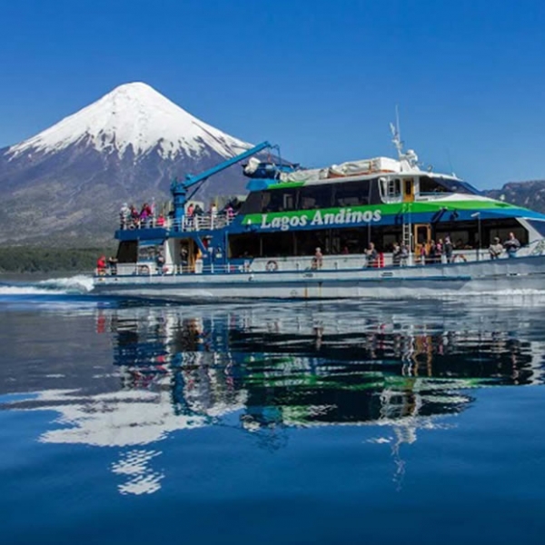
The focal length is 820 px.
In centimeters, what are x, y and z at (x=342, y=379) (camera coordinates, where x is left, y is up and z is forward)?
(-84, -127, 980)

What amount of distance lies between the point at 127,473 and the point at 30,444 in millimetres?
1372

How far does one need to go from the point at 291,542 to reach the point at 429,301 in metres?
22.0

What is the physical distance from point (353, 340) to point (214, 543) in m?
10.1

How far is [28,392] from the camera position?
949 cm

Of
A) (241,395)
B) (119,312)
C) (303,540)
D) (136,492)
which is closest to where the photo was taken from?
(303,540)

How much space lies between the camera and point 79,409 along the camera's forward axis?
27.1 ft

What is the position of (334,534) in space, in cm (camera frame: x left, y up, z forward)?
(-36, -150, 470)

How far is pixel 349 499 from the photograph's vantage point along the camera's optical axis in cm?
525

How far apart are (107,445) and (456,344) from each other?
25.7 ft

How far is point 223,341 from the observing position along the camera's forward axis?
15.0 m

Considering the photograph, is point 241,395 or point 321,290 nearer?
point 241,395

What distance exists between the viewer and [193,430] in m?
7.16

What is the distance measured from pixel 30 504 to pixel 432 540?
2.55 m

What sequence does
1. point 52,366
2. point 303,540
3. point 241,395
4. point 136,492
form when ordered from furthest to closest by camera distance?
1. point 52,366
2. point 241,395
3. point 136,492
4. point 303,540

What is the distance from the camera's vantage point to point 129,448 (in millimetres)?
6578

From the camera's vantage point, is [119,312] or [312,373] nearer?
[312,373]

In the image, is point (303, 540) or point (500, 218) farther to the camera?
point (500, 218)

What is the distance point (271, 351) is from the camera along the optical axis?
1310cm

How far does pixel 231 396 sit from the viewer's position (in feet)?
28.7

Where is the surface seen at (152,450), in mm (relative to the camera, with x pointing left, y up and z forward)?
(944, -1401, 6453)

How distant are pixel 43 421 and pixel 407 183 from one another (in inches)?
916

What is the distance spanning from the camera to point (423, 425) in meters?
7.07
